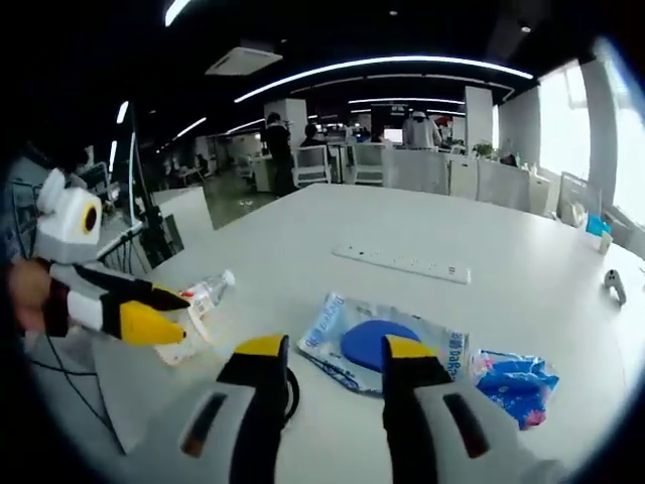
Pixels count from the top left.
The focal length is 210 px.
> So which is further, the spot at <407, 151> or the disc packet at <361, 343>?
The spot at <407, 151>
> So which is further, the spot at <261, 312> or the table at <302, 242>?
The table at <302, 242>
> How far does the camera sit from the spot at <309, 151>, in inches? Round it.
102 inches
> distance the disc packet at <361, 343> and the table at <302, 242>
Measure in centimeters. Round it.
33 centimeters
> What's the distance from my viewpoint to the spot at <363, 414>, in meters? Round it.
0.17 meters
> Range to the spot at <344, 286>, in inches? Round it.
15 inches
